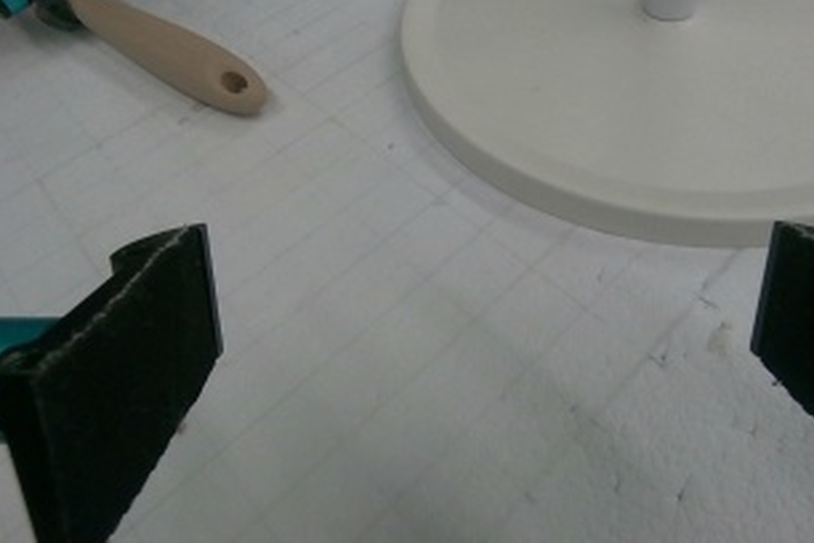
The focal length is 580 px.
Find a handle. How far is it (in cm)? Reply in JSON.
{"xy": [192, 65], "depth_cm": 22.0}
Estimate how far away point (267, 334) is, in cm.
16.3
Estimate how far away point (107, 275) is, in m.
0.182
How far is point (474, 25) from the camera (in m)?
0.226
